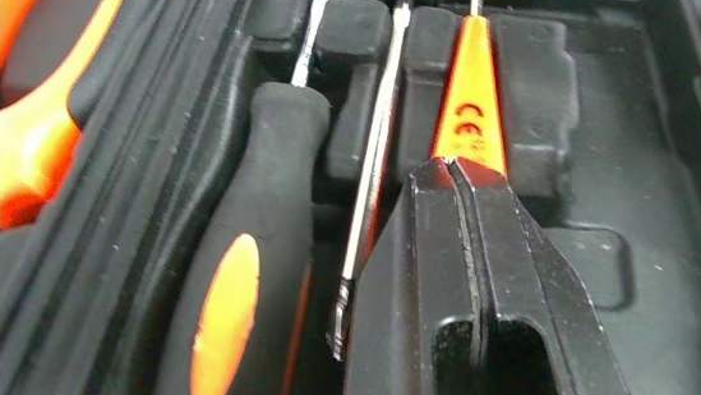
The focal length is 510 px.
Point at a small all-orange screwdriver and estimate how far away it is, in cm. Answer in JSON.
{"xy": [469, 128], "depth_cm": 11.1}
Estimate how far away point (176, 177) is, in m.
0.103
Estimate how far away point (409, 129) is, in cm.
11.8
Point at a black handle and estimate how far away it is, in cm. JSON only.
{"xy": [231, 347], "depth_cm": 8.7}
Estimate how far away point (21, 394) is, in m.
0.081
